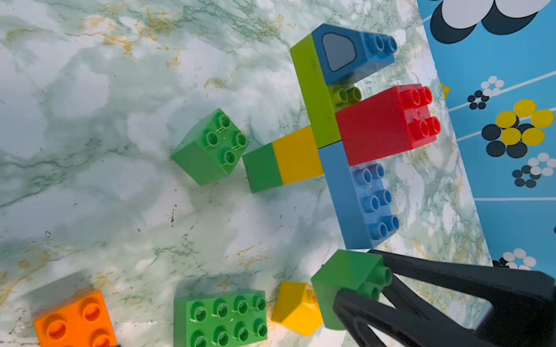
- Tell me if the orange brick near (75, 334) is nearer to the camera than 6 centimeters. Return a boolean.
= false
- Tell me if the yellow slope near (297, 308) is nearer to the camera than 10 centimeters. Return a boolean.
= false
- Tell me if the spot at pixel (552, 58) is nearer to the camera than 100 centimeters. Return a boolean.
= true
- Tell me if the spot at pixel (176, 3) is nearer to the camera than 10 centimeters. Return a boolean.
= false
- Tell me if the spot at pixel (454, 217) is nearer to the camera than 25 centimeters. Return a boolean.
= false
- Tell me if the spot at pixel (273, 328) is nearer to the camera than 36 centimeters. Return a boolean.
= true
